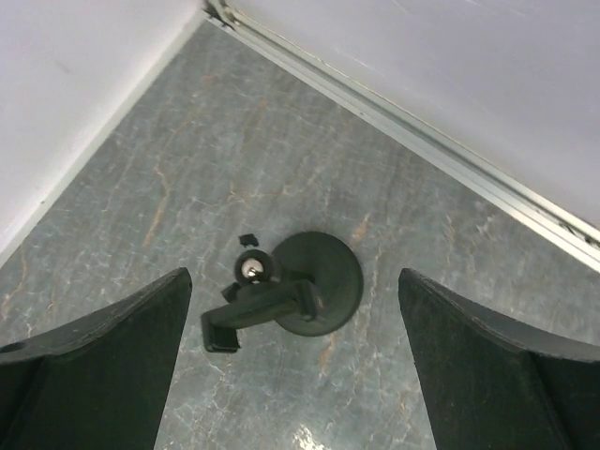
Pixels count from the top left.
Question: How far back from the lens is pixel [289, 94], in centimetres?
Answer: 46.3 cm from the camera.

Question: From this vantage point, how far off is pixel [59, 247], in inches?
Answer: 19.9 in.

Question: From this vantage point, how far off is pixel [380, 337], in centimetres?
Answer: Its depth is about 37.6 cm.

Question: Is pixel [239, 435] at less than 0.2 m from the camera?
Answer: No

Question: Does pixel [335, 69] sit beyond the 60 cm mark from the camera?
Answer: No

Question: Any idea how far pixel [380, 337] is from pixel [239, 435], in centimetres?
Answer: Looks like 18.5 cm.

